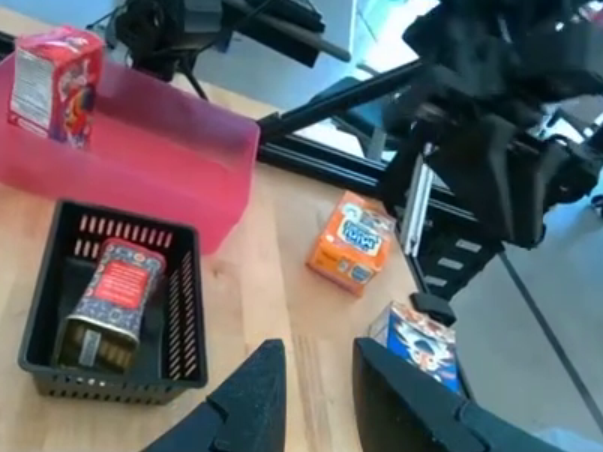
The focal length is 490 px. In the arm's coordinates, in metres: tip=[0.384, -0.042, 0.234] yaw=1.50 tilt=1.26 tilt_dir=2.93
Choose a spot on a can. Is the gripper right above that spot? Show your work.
Can: pixel (98, 341)
Spot straight below the gripper: below the picture
Gap right in the picture ≈ -0.054 m
Gap up in the picture ≈ 0.134 m
Picture right, in the arm's axes = (cos(yaw), sin(yaw)) = (cos(1.50), sin(1.50)) = (0.071, 0.997)
Picture up, in the arm's axes = (-sin(yaw), cos(yaw)) = (-0.997, 0.071)
Move = gap right × picture right + gap up × picture up = -0.054 × (0.071, 0.997) + 0.134 × (-0.997, 0.071) = (-0.137, -0.044) m
Target = tip + move = (0.384, -0.042) + (-0.137, -0.044) = (0.247, -0.086) m
Length of the move = √((-0.137)² + (-0.044)²) = 0.144 m
Lined up (within 0.02 m)? 0.144 ≥ 0.02, so no
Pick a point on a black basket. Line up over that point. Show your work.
Black basket: pixel (174, 311)
Spot straight below the gripper: below the picture
Gap right in the picture ≈ -0.008 m
Gap up in the picture ≈ 0.202 m
Picture right, in the arm's axes = (cos(yaw), sin(yaw)) = (cos(1.50), sin(1.50)) = (0.071, 0.997)
Picture up, in the arm's axes = (-sin(yaw), cos(yaw)) = (-0.997, 0.071)
Move = gap right × picture right + gap up × picture up = -0.008 × (0.071, 0.997) + 0.202 × (-0.997, 0.071) = (-0.202, 0.006) m
Target = tip + move = (0.384, -0.042) + (-0.202, 0.006) = (0.182, -0.036) m
Length of the move = √((-0.202)² + 0.006²) = 0.202 m
Lined up already (within 0.02 m)? 0.202 ≥ 0.02, so no
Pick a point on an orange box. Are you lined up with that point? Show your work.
Orange box: pixel (351, 248)
Spot straight below the gripper: below the picture
Gap right in the picture ≈ 0.154 m
Gap up in the picture ≈ 0.335 m
Picture right, in the arm's axes = (cos(yaw), sin(yaw)) = (cos(1.50), sin(1.50)) = (0.071, 0.997)
Picture up, in the arm's axes = (-sin(yaw), cos(yaw)) = (-0.997, 0.071)
Move = gap right × picture right + gap up × picture up = 0.154 × (0.071, 0.997) + 0.335 × (-0.997, 0.071) = (-0.323, 0.177) m
Target = tip + move = (0.384, -0.042) + (-0.323, 0.177) = (0.061, 0.135) m
Length of the move = √((-0.323)² + 0.177²) = 0.368 m
Lined up (within 0.02 m)? 0.368 ≥ 0.02, so no
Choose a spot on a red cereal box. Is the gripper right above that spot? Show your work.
Red cereal box: pixel (59, 56)
Spot straight below the gripper: below the picture
Gap right in the picture ≈ -0.155 m
Gap up in the picture ≈ 0.330 m
Picture right, in the arm's axes = (cos(yaw), sin(yaw)) = (cos(1.50), sin(1.50)) = (0.071, 0.997)
Picture up, in the arm's axes = (-sin(yaw), cos(yaw)) = (-0.997, 0.071)
Move = gap right × picture right + gap up × picture up = -0.155 × (0.071, 0.997) + 0.330 × (-0.997, 0.071) = (-0.340, -0.131) m
Target = tip + move = (0.384, -0.042) + (-0.340, -0.131) = (0.044, -0.173) m
Length of the move = √((-0.340)² + (-0.131)²) = 0.364 m
Lined up (within 0.02 m)? 0.364 ≥ 0.02, so no
